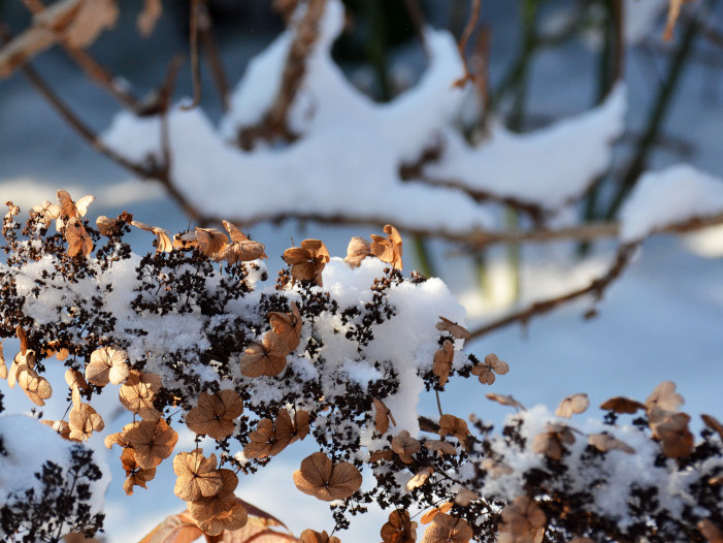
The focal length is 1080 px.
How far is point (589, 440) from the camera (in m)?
0.33
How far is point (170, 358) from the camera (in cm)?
35.5
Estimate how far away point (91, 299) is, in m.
0.36
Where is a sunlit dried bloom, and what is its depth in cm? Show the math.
Position in the image: (327, 477)
Opposite edges: (292, 473), (360, 483)
Apparent span = sqrt((360 - 292)^2 + (483 - 473)^2) = 69 px
Physical span: about 2.2 cm
Distance from the camera = focal length * physical span / apparent span = 1080 * 2.2 / 69 = 34.4 cm
